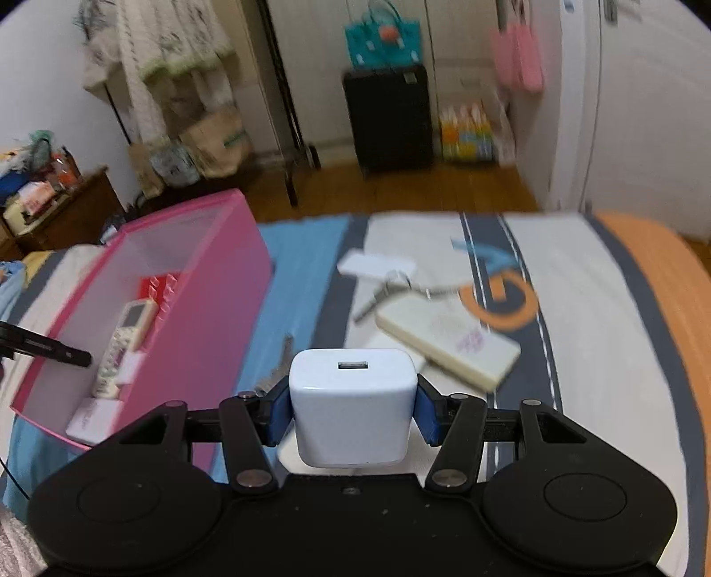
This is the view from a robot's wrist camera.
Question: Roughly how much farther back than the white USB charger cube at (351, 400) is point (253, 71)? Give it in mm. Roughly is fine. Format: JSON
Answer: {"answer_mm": 1181}

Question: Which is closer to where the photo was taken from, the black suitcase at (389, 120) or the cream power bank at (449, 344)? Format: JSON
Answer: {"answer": "cream power bank"}

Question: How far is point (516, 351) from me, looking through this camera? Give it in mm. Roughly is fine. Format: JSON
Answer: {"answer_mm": 237}

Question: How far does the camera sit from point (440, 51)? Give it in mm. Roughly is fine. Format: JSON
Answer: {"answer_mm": 1141}

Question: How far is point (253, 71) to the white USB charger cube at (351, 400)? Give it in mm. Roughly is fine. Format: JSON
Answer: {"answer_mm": 1775}

